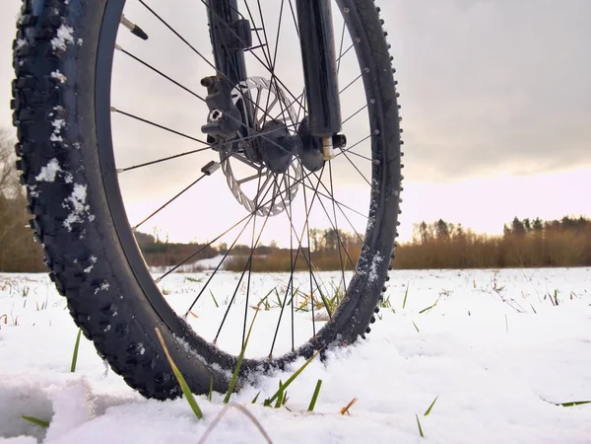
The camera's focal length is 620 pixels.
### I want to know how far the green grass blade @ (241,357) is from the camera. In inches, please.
32.9 inches

